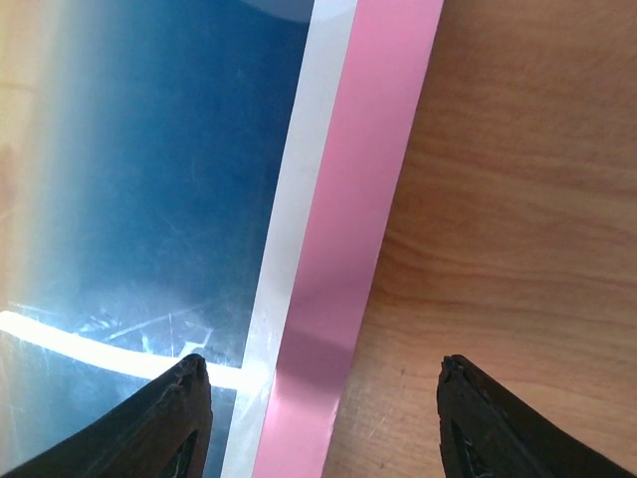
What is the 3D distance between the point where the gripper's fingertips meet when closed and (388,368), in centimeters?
4.2

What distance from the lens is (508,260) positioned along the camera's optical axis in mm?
119

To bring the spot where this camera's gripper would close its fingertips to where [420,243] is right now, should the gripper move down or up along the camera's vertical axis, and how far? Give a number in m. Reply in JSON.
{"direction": "up", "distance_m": 0.031}

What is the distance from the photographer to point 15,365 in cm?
15.1

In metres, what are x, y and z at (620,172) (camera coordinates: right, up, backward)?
(0.087, 0.019, -0.111)

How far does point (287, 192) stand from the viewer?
12.5 cm

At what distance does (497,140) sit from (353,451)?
0.372 feet

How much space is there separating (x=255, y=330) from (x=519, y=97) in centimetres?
11.0

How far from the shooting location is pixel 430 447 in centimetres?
13.1

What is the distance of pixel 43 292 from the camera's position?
0.475 feet

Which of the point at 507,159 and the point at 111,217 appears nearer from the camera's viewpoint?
the point at 507,159

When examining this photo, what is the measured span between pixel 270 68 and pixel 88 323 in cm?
11.3

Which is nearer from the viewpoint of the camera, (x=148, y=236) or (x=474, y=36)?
(x=474, y=36)

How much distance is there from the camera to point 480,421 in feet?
0.226

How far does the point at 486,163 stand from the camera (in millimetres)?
117

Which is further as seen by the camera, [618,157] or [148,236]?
[148,236]

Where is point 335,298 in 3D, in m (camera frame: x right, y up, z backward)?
(0.005, -0.019, -0.119)

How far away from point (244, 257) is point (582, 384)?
115mm

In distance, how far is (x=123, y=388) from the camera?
14.5cm

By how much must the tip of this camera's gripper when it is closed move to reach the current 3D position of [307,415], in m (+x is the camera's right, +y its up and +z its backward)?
(-0.005, -0.026, -0.031)

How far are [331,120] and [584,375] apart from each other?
0.362ft

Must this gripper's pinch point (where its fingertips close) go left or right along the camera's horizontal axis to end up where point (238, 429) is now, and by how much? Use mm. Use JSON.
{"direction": "left", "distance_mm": 30}

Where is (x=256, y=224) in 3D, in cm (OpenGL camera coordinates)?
(-2.0, 0.4, -12.8)

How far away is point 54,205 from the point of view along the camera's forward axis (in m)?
0.139

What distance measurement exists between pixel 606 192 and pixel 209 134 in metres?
0.122
